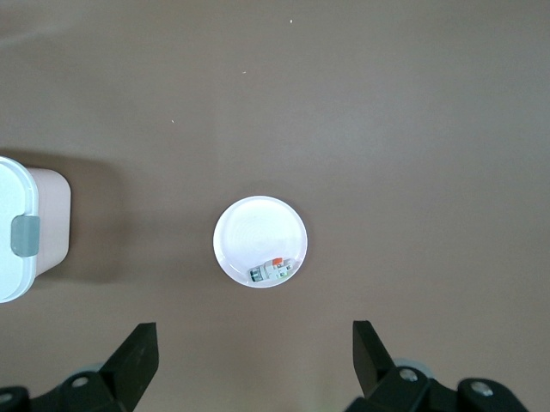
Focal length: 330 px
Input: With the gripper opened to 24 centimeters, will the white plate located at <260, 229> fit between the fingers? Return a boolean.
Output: true
